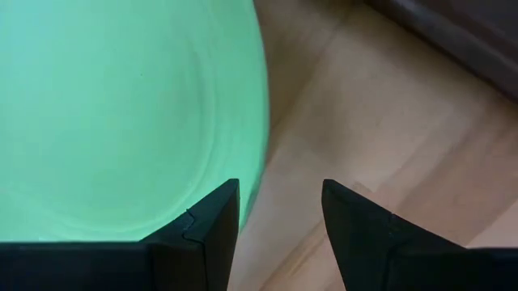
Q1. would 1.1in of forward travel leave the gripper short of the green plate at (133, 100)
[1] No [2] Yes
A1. [2]

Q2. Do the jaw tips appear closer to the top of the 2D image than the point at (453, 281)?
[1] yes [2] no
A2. [1]

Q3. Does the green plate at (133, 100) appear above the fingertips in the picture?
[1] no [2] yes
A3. [2]

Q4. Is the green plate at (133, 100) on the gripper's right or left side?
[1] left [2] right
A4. [1]

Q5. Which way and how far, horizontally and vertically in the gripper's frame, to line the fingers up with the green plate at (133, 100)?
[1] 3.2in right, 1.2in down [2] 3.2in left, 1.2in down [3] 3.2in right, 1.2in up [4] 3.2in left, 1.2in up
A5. [4]

